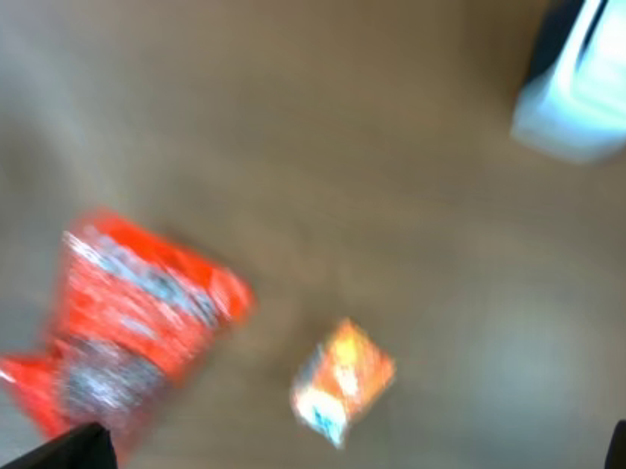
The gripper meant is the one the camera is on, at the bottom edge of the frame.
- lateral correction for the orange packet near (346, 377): left
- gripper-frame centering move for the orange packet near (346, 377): 1.1 centimeters to the left; 14.6 centimeters down
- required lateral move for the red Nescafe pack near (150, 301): left
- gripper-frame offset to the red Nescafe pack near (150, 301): 12.9 centimeters to the left; 7.5 centimeters down; 19.2 centimeters forward
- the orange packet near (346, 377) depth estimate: 34.8 centimeters
